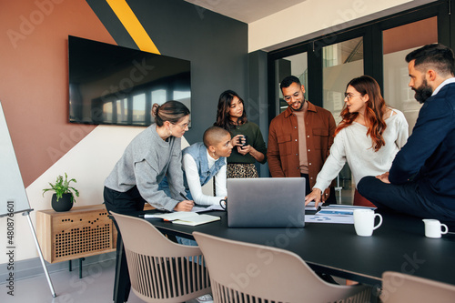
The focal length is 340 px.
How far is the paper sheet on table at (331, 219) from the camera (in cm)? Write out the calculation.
Endpoints: (304, 219), (353, 219)
True size ≈ 23.4 cm
Size in the image = 353 - 304 = 49 px
Distance = focal length × true size / size in the image = 340 × 23.4 / 49 = 162.4 cm
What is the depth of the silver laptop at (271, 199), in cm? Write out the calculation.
Endpoints: (227, 202), (304, 202)
True size ≈ 33.6 cm
Size in the image = 304 - 227 = 77 px
Distance = focal length × true size / size in the image = 340 × 33.6 / 77 = 148.4 cm
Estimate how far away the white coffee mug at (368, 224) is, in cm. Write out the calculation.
Endpoints: (353, 222), (382, 222)
True size ≈ 10.8 cm
Size in the image = 382 - 353 = 29 px
Distance = focal length × true size / size in the image = 340 × 10.8 / 29 = 126.6 cm
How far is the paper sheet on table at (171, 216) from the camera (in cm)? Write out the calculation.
Endpoints: (144, 218), (198, 214)
True size ≈ 27.8 cm
Size in the image = √((198 - 144)² + (218 - 214)²) = 54 px
Distance = focal length × true size / size in the image = 340 × 27.8 / 54 = 175.0 cm
